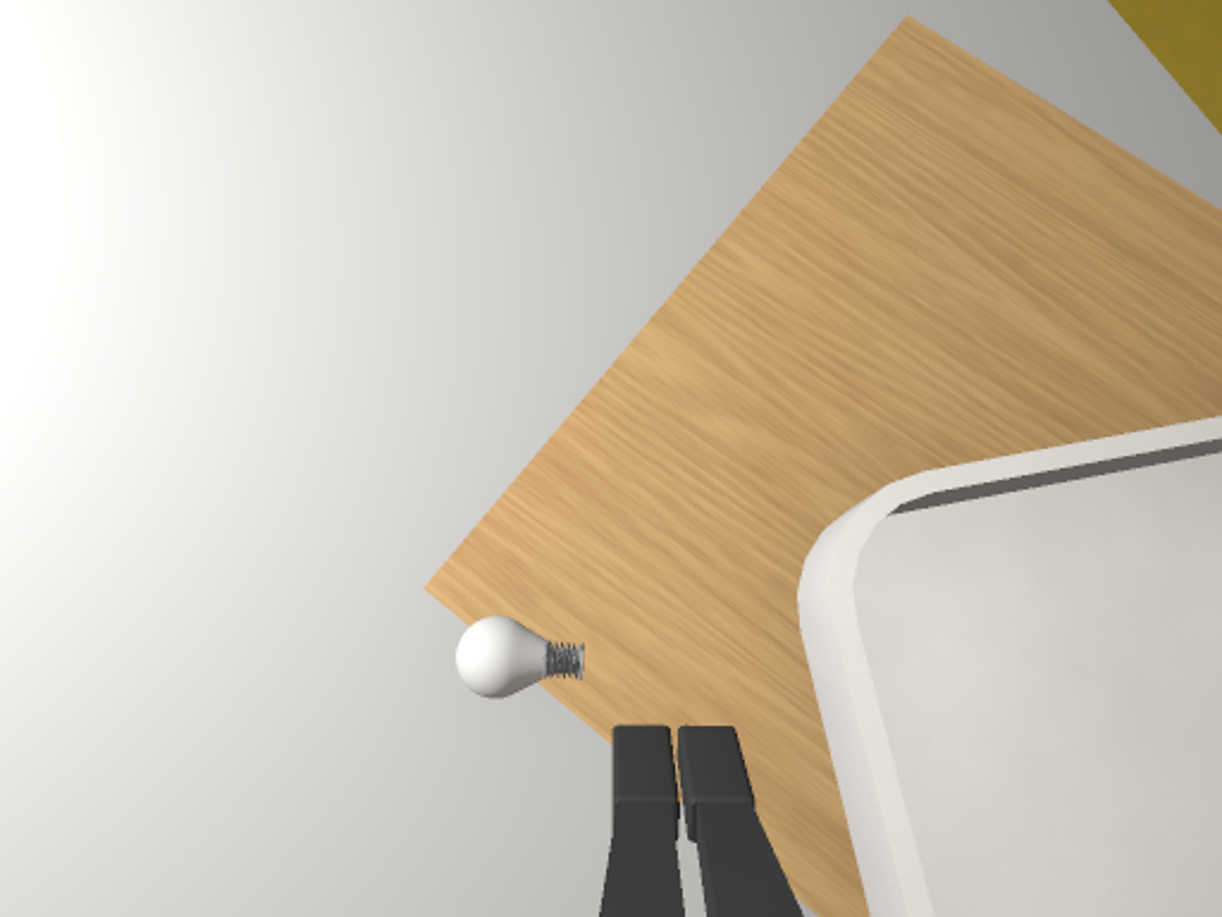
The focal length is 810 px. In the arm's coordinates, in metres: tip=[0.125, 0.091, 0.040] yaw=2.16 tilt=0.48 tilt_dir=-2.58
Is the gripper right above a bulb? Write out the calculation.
Bulb: pixel (511, 657)
Where the gripper would land: (634, 708)
Offset right in the picture ≈ -0.037 m
Offset up in the picture ≈ 0.015 m
Picture right, in the arm's axes = (cos(yaw), sin(yaw)) = (cos(2.16), sin(2.16)) = (-0.556, 0.831)
Picture up, in the arm's axes = (-sin(yaw), cos(yaw)) = (-0.831, -0.556)
Move = offset right × picture right + offset up × picture up = -0.037 × (-0.556, 0.831) + 0.015 × (-0.831, -0.556) = (0.008, -0.039) m
New position = tip + move = (0.125, 0.091) + (0.008, -0.039) = (0.133, 0.052) m
Length of the move = √(0.008² + (-0.039)²) = 0.040 m
Lined up (within 0.02 m)? 0.040 ≥ 0.02, so no
